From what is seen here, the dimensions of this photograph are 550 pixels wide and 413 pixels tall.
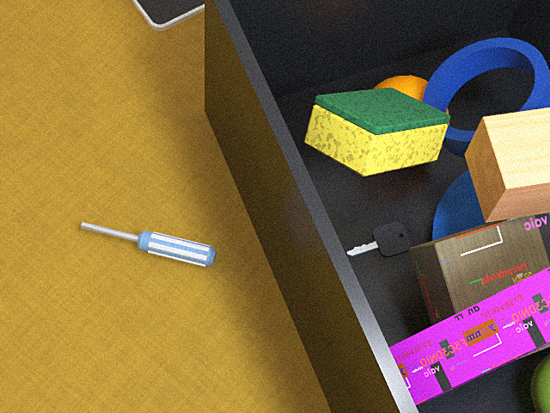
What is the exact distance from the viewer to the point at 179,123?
76.8cm

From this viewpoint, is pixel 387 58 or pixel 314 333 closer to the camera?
pixel 314 333

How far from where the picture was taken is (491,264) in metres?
0.62

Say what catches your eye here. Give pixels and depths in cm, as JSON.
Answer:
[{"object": "screwdriver", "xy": [163, 245], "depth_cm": 70.1}, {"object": "sponge", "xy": [375, 130], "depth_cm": 58.9}]

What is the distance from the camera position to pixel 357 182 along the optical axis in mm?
752

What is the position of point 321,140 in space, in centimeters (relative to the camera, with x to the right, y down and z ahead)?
(3.2, -4.5, 62.2)

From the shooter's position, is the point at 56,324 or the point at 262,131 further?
the point at 56,324

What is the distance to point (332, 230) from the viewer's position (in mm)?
546

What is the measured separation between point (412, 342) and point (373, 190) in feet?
0.75

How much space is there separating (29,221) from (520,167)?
380mm

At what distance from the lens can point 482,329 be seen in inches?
20.67

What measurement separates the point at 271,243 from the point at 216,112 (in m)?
0.12

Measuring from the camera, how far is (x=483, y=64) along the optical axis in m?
0.70

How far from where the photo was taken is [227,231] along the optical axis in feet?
2.39

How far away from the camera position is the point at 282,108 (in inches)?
30.64

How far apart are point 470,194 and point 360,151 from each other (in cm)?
17.5

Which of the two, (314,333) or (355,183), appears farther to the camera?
(355,183)

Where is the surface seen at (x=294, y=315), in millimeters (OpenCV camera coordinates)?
(15, 82, 687)
